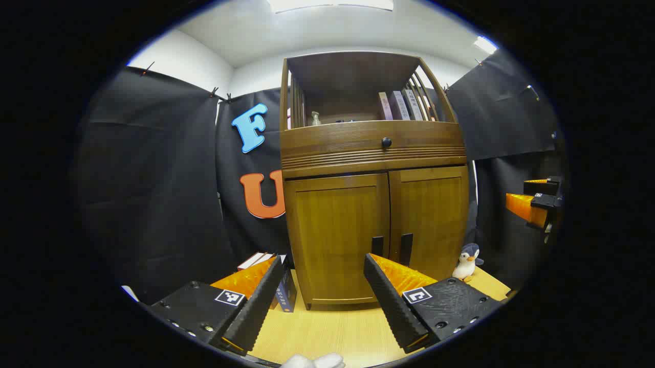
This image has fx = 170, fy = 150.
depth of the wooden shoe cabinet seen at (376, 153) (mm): 377
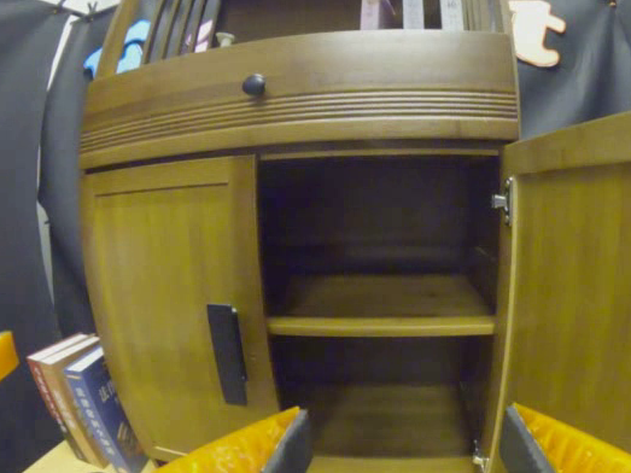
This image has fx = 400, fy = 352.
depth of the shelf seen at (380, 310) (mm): 476
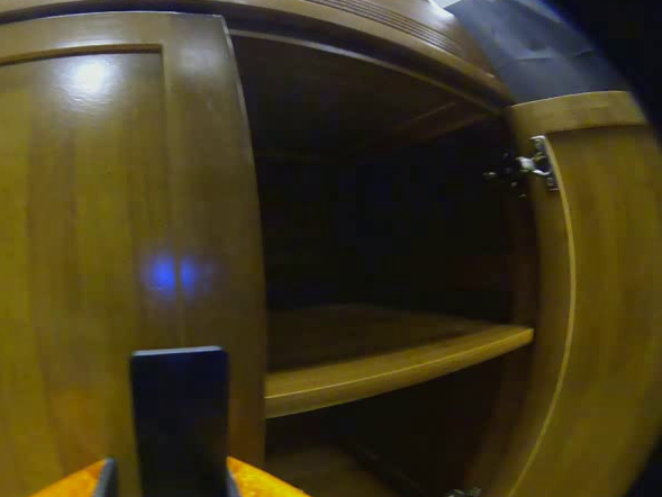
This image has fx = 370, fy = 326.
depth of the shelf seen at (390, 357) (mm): 202
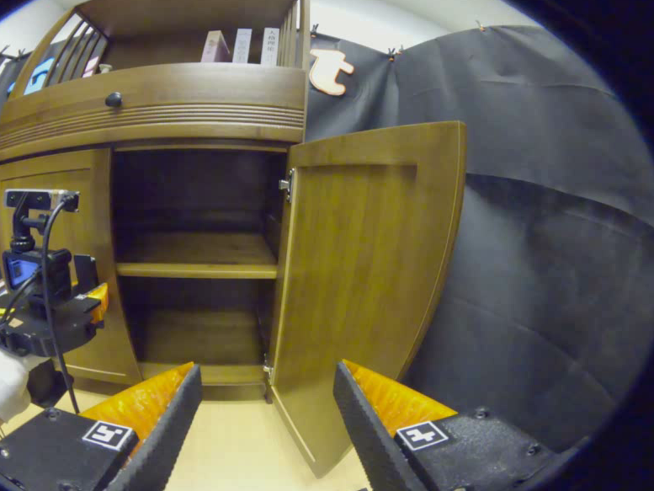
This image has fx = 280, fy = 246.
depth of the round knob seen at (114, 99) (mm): 232
